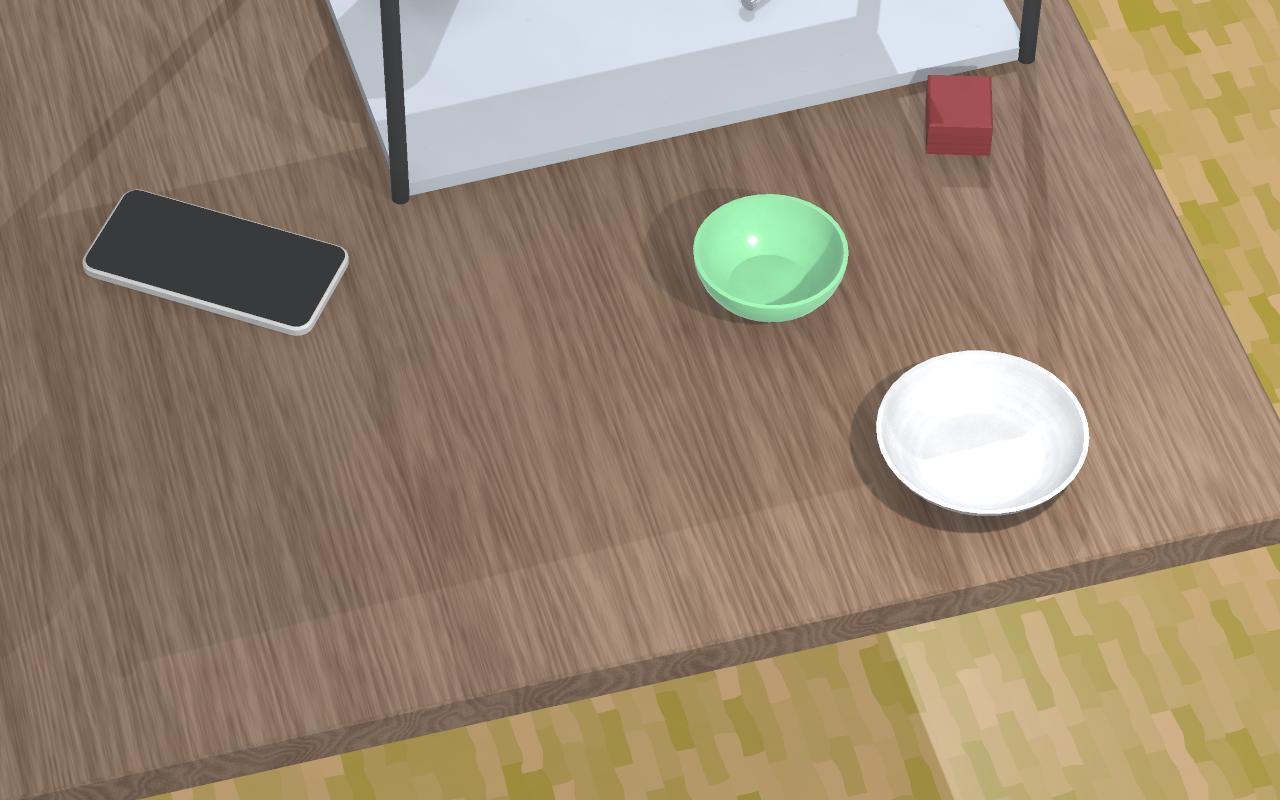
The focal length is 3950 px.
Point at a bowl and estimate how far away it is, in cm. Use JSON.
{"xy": [982, 432], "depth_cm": 244.1}
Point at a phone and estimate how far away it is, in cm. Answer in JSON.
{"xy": [216, 262], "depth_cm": 252.2}
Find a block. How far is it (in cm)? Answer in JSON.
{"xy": [959, 115], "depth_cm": 258.3}
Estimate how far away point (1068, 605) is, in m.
3.119
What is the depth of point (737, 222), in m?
2.529
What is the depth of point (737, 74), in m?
2.630
